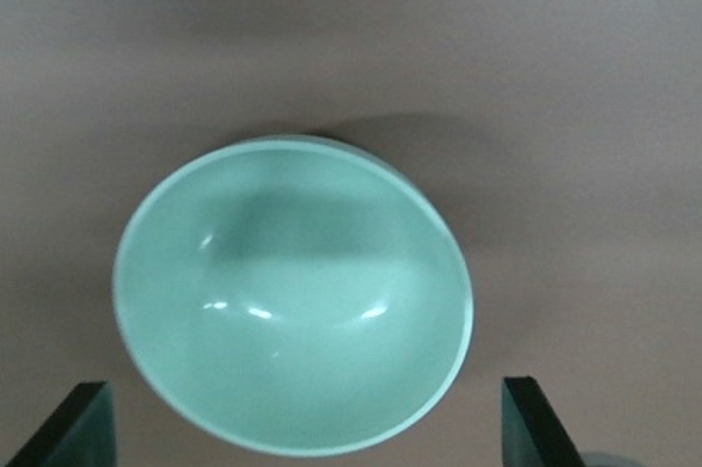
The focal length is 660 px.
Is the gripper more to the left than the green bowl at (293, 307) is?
no
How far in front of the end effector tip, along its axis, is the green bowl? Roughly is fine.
13 centimeters
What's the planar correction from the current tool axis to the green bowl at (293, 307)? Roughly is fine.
left: 1 centimeter and down: 3 centimeters
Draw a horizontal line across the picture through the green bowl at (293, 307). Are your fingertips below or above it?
below
